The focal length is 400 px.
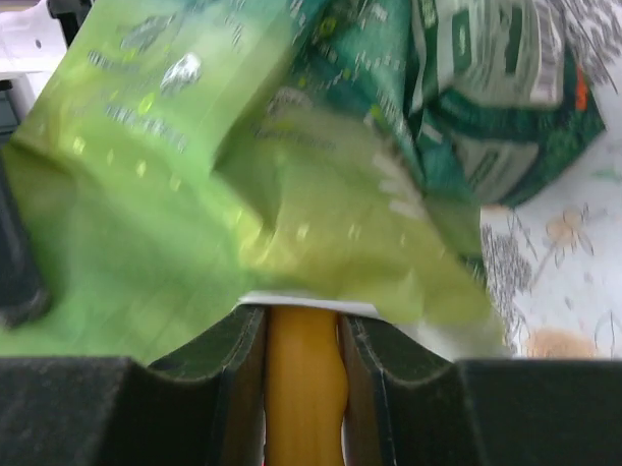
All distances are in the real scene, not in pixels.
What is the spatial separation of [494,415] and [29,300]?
12.4 cm

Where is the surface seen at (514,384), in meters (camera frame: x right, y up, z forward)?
(0.017, -0.013, 0.033)

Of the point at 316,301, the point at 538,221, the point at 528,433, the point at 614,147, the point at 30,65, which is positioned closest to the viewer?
the point at 528,433

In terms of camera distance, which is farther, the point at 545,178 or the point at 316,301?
the point at 545,178

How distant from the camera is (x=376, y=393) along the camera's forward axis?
2.29 inches

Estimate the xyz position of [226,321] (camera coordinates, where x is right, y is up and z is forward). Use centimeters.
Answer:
(-2.1, -2.2, 10.0)

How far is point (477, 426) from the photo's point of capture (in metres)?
0.032

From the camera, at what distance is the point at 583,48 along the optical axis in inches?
6.55

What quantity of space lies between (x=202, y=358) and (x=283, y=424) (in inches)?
1.22

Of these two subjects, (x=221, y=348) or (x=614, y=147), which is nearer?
(x=221, y=348)

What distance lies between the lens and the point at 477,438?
32 millimetres

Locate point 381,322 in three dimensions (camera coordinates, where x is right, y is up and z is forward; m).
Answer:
(0.018, -0.022, 0.100)

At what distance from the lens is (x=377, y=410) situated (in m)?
0.057

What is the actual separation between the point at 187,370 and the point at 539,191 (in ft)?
0.623

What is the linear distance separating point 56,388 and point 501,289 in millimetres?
244

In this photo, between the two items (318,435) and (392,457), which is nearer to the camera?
(392,457)

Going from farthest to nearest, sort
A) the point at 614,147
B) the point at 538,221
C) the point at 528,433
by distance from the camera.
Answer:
the point at 538,221
the point at 614,147
the point at 528,433

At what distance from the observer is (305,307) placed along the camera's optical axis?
110 mm

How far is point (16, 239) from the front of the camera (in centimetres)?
12.0

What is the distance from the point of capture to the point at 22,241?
120 mm

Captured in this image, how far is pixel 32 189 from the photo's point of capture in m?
0.136

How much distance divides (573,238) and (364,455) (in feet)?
0.569
